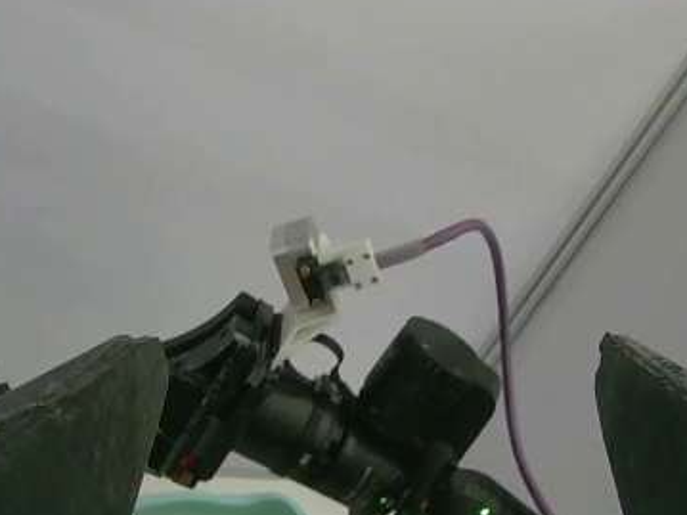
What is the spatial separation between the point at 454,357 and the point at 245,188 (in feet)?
1.494

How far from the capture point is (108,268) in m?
0.814

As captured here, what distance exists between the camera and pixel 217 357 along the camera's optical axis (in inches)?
15.74

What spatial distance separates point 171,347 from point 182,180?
15.40 inches

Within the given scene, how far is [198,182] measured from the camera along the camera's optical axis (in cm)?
80.6

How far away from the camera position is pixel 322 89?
0.812 meters

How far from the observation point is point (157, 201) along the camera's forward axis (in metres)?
0.798

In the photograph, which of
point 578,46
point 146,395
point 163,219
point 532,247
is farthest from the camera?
point 532,247

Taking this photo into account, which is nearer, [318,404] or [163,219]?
[318,404]

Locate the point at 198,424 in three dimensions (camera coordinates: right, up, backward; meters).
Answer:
(-0.079, -0.091, -0.411)

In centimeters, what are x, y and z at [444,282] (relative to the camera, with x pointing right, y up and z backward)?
(14.4, -3.5, -105.9)

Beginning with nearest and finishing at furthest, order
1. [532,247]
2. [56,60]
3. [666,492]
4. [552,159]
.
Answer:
[666,492] → [56,60] → [552,159] → [532,247]

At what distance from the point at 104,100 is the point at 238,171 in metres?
0.161

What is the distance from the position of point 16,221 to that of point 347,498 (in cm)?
47.7

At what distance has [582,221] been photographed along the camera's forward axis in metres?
1.097

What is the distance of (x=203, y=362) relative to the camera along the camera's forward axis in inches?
15.80

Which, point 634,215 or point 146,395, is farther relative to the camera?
point 634,215

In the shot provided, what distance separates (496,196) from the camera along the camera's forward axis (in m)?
1.011

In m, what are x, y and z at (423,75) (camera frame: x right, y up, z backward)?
(0.092, 0.208, -0.858)

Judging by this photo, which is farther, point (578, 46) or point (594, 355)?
point (594, 355)

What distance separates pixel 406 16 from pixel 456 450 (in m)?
0.524

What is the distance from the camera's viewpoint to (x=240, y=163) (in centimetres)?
81.7

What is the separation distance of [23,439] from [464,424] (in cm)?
36.6
